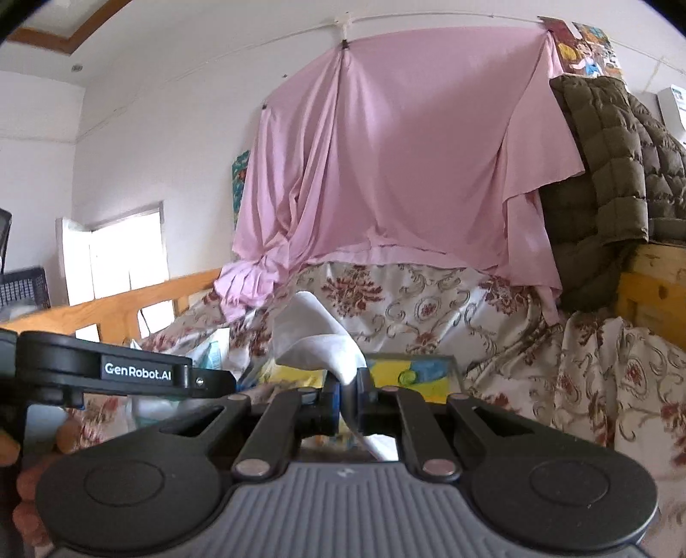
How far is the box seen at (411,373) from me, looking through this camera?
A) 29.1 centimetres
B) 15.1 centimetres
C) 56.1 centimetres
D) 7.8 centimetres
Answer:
C
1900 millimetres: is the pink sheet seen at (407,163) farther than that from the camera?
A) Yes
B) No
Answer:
B
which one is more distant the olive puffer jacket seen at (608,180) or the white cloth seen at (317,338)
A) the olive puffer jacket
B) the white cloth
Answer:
A
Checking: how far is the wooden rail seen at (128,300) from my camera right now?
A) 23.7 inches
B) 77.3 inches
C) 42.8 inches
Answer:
A
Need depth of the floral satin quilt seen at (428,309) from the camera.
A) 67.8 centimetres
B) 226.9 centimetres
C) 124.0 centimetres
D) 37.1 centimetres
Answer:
A
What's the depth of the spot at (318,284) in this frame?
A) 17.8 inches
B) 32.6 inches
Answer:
B
